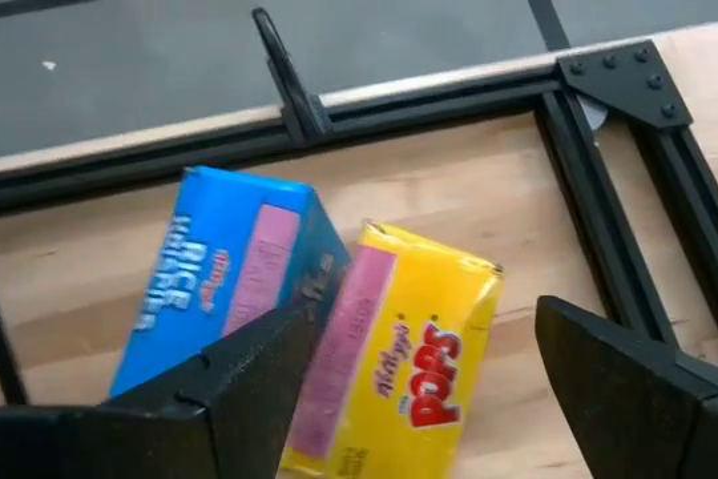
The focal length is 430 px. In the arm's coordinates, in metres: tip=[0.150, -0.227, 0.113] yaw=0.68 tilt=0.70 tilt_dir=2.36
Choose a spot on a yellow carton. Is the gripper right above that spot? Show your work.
Yellow carton: pixel (382, 410)
Spot straight below the gripper: (427, 322)
Error right in the picture ≈ -0.013 m
Error up in the picture ≈ -0.023 m
Picture right, in the arm's axes = (cos(yaw), sin(yaw)) = (cos(0.68), sin(0.68)) = (0.778, 0.629)
Picture up, in the arm's axes = (-sin(yaw), cos(yaw)) = (-0.629, 0.778)
Move = error right * picture right + error up * picture up = -0.013 * (0.778, 0.629) + (-0.023) * (-0.629, 0.778) = (0.004, -0.026) m
New position = tip + move = (0.150, -0.227) + (0.004, -0.026) = (0.154, -0.253) m
Distance to move = sqrt(0.004^2 + (-0.026)^2) = 0.026 m
Lined up (within 0.02 m)? 0.026 >= 0.02, so no
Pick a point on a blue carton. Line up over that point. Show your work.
Blue carton: pixel (251, 254)
Spot straight below the gripper: (427, 322)
Error right in the picture ≈ -0.048 m
Error up in the picture ≈ 0.017 m
Picture right, in the arm's axes = (cos(yaw), sin(yaw)) = (cos(0.68), sin(0.68)) = (0.778, 0.629)
Picture up, in the arm's axes = (-sin(yaw), cos(yaw)) = (-0.629, 0.778)
Move = error right * picture right + error up * picture up = -0.048 * (0.778, 0.629) + 0.017 * (-0.629, 0.778) = (-0.048, -0.017) m
New position = tip + move = (0.150, -0.227) + (-0.048, -0.017) = (0.102, -0.244) m
Distance to move = sqrt((-0.048)^2 + (-0.017)^2) = 0.051 m
Lined up to begin with (within 0.02 m)? 0.051 >= 0.02, so no
